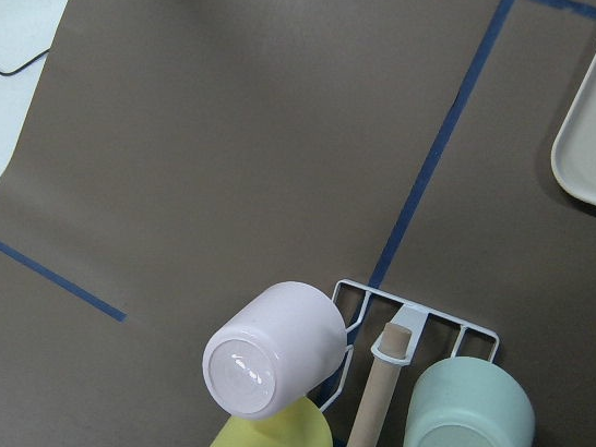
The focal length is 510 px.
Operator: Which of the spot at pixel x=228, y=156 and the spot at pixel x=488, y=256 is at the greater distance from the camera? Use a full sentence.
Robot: Depth comparison of the spot at pixel x=228, y=156 and the spot at pixel x=488, y=256: the farther is the spot at pixel x=228, y=156.
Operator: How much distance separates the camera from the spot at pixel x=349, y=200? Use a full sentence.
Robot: From the lens, the spot at pixel x=349, y=200 is about 41.7 cm away.
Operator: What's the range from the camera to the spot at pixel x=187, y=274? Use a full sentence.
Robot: Measured from the camera, the spot at pixel x=187, y=274 is 48.8 cm away.
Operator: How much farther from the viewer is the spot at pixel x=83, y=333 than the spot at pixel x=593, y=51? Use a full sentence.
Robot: Subtracting the depth of the spot at pixel x=593, y=51 from that of the spot at pixel x=83, y=333 gives 21.0 cm.
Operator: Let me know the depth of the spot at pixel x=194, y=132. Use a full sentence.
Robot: The spot at pixel x=194, y=132 appears at a camera distance of 46.6 cm.
